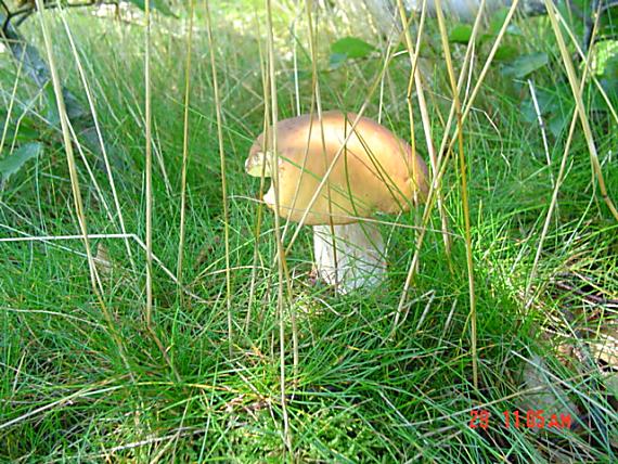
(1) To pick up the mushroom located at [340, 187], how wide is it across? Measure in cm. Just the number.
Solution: 12.6
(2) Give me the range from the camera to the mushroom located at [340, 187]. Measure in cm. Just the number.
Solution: 67.8
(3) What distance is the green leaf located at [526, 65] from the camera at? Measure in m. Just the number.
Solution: 0.912
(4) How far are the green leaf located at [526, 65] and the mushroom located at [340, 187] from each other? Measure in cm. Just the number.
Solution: 32.1
